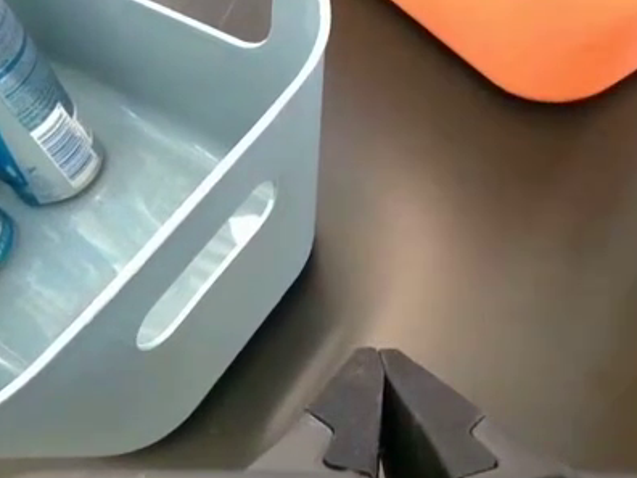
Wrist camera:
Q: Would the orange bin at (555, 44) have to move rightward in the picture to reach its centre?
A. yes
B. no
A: B
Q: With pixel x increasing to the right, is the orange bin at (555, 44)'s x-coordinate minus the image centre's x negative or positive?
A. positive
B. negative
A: A
